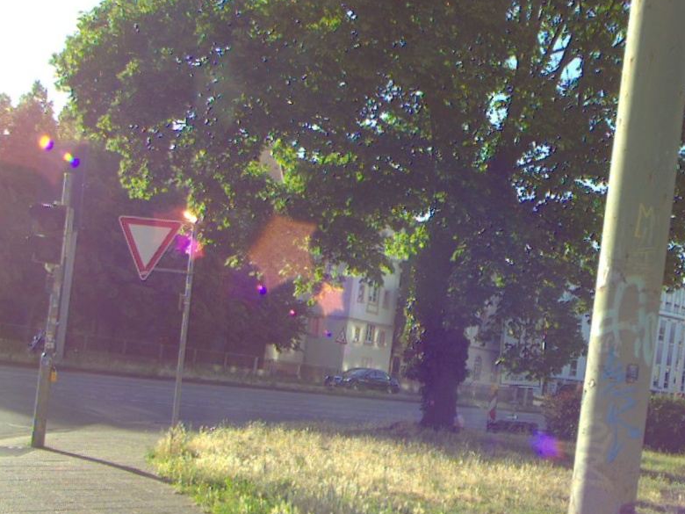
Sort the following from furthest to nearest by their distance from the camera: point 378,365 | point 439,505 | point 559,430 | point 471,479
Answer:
point 378,365 → point 559,430 → point 471,479 → point 439,505

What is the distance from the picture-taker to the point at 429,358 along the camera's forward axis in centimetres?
1814

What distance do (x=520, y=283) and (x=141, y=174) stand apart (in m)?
7.53

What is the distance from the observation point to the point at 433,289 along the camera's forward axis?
18186 millimetres

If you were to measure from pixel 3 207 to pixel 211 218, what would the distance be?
1239 inches

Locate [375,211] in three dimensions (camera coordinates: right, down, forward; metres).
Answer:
(0.45, -0.55, 11.48)

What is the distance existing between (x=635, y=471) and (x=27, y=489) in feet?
17.6

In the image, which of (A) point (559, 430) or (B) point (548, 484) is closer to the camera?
(B) point (548, 484)

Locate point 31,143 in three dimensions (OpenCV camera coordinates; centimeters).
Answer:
(-1774, -605, 5246)

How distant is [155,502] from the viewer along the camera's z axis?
748cm

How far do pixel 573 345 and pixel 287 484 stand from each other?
5611 mm

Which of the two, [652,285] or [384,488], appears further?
[384,488]

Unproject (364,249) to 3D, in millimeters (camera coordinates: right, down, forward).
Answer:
(411, -102, 15249)

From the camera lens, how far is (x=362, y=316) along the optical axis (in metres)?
65.2

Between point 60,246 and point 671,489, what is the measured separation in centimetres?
895

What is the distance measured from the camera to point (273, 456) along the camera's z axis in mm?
9869

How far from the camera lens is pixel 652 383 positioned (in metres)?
4.78

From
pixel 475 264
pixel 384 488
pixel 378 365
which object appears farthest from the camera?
pixel 378 365

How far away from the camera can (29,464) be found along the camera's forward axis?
361 inches

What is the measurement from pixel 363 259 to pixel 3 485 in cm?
793

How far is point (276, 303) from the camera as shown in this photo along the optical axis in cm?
5598

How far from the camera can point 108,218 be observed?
155 ft

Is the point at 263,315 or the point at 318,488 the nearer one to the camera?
the point at 318,488
